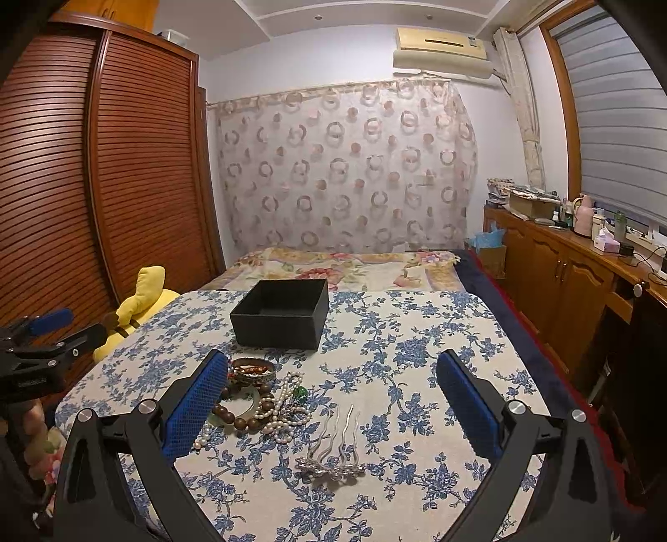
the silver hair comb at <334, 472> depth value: 0.17 metres
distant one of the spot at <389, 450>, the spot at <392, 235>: the spot at <392, 235>
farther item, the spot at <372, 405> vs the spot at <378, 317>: the spot at <378, 317>
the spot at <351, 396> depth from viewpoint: 0.27 metres
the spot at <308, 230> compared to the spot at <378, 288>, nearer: the spot at <378, 288>
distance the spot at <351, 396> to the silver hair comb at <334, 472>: 0.11 metres
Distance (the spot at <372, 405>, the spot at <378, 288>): 0.93 metres
